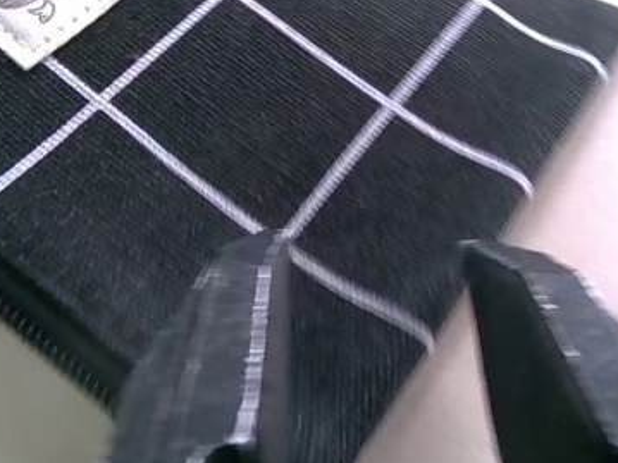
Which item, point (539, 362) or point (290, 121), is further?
point (290, 121)

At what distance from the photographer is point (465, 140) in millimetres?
124

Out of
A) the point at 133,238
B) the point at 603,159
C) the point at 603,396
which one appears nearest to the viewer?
the point at 603,396

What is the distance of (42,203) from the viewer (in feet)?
0.357

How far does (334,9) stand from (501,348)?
7.7 cm

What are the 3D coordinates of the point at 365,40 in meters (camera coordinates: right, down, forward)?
(0.011, -0.037, 0.129)

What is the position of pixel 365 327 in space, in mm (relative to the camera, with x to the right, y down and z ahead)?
(9, 15, 108)

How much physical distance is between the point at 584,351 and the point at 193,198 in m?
0.067

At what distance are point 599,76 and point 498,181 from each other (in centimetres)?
4.5

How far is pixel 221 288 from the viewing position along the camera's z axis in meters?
0.077

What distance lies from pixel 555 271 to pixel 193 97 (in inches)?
2.79

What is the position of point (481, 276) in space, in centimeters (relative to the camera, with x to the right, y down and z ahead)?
(2.3, 0.6, 9.3)

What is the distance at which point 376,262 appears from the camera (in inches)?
4.47

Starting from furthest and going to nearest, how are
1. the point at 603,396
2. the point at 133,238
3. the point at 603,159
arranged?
1. the point at 603,159
2. the point at 133,238
3. the point at 603,396

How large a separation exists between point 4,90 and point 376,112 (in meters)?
0.065

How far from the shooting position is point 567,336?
0.224 ft

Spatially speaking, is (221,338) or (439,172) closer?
(221,338)

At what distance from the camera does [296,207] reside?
0.115 metres

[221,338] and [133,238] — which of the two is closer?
[221,338]

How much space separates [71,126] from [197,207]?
45 millimetres

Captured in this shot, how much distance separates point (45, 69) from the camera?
0.121 metres

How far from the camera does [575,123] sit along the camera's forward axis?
143 millimetres

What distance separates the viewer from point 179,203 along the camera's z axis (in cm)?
11.2
